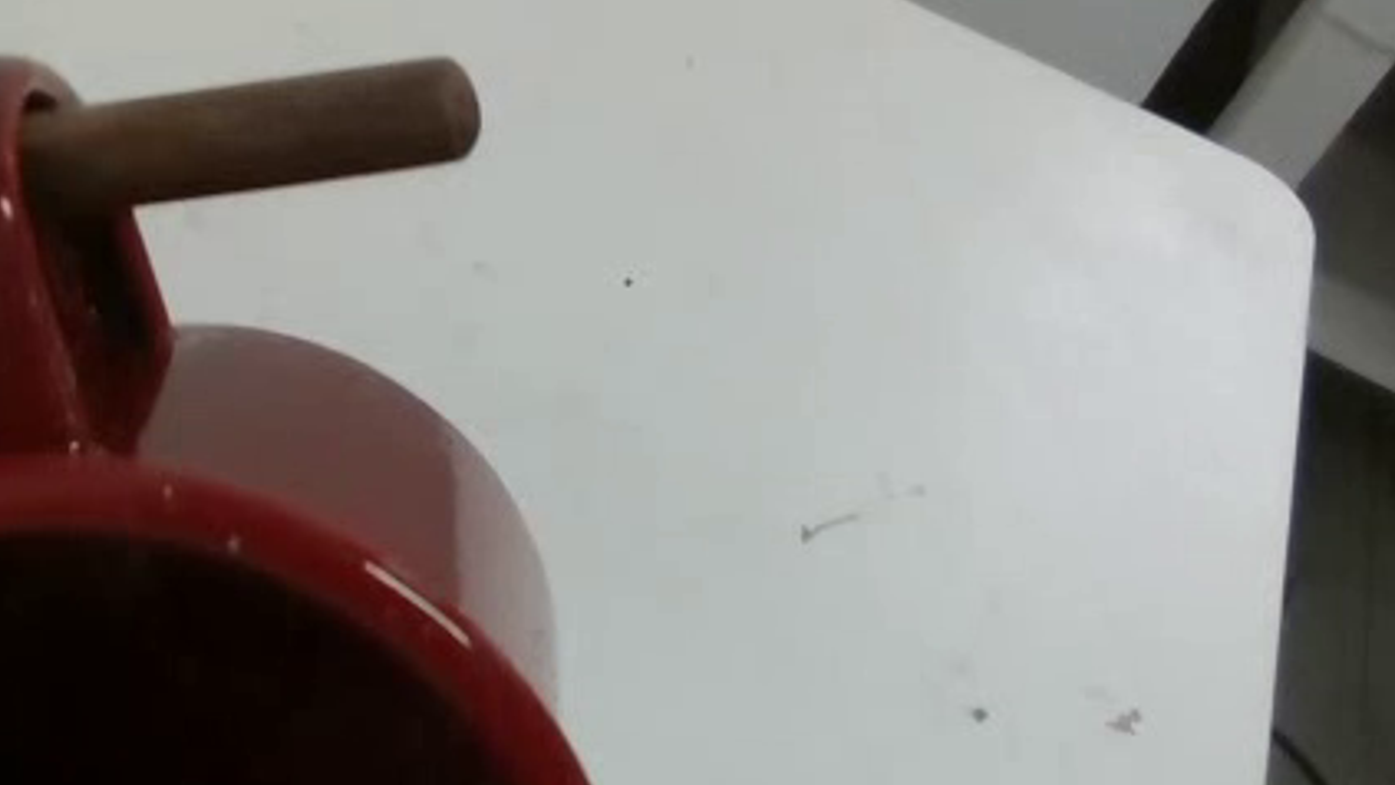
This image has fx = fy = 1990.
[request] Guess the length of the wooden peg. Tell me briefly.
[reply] I'd guess 42mm.
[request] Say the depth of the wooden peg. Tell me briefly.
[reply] It's 177mm away.
